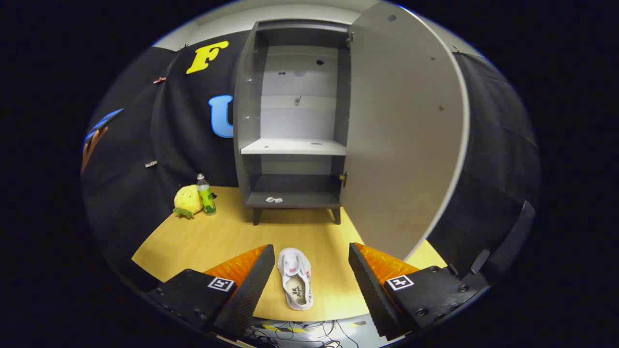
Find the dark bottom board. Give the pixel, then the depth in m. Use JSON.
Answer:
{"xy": [290, 199], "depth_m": 0.566}

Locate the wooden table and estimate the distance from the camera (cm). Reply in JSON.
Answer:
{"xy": [193, 241], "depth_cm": 42.7}

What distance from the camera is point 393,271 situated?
8.2cm

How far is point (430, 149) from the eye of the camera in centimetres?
16.7

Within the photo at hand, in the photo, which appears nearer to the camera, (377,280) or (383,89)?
(377,280)

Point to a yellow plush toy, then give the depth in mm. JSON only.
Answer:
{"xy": [187, 201], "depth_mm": 541}

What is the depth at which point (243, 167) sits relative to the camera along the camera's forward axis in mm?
491

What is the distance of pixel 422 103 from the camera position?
16.0 cm

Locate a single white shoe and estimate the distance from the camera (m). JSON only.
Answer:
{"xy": [295, 278], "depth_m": 0.330}

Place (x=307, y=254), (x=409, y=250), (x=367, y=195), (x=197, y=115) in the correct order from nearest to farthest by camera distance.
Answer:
(x=409, y=250), (x=367, y=195), (x=307, y=254), (x=197, y=115)

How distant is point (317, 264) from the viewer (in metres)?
0.420

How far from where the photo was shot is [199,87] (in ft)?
1.904

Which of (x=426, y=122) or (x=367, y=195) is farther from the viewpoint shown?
(x=367, y=195)

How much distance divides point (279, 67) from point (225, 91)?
0.331 metres

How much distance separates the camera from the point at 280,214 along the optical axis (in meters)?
0.666

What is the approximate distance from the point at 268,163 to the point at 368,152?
57.8cm

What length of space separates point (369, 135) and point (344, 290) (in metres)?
0.461

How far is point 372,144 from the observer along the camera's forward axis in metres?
0.328

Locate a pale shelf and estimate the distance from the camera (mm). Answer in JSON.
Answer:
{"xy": [293, 146], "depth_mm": 513}

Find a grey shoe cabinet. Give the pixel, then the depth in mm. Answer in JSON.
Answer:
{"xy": [245, 116], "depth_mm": 454}

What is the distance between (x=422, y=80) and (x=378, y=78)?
0.137 metres

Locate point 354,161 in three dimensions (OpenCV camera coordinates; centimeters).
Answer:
(11.4, -6.2, 43.1)

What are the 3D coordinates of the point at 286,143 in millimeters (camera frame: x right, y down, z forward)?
(-102, -156, 569)
